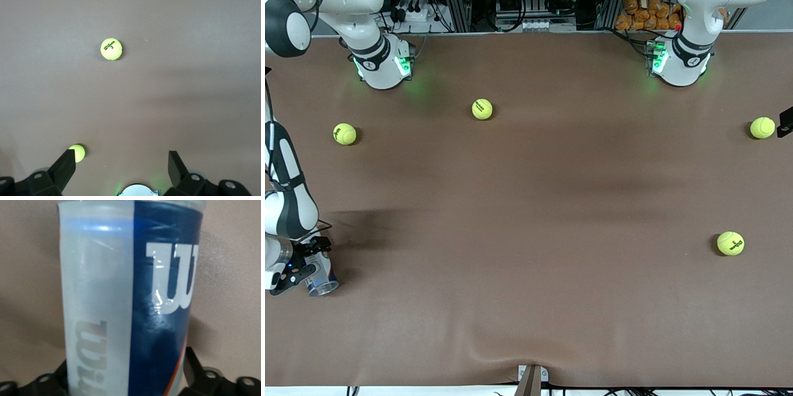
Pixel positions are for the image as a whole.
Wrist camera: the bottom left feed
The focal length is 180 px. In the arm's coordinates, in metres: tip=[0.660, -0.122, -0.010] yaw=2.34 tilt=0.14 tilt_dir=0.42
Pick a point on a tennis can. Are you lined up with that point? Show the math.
Tennis can: pixel (131, 291)
Going straight down, the gripper lands at: (134, 351)
Gap right in the image: about 0.007 m
Gap up in the image: about 0.075 m
Image right, in the arm's axes = (cos(yaw), sin(yaw)) = (cos(2.34), sin(2.34)) = (-0.696, 0.718)
Image up, in the arm's axes = (-sin(yaw), cos(yaw)) = (-0.718, -0.696)
Move = gap right * image right + gap up * image up = 0.007 * (-0.696, 0.718) + 0.075 * (-0.718, -0.696) = (-0.059, -0.047) m
New position = tip + move = (0.660, -0.122) + (-0.059, -0.047) = (0.601, -0.169) m
Length of the move = sqrt((-0.059)^2 + (-0.047)^2) = 0.075 m
Lined up (within 0.02 m)? 0.075 >= 0.02, so no
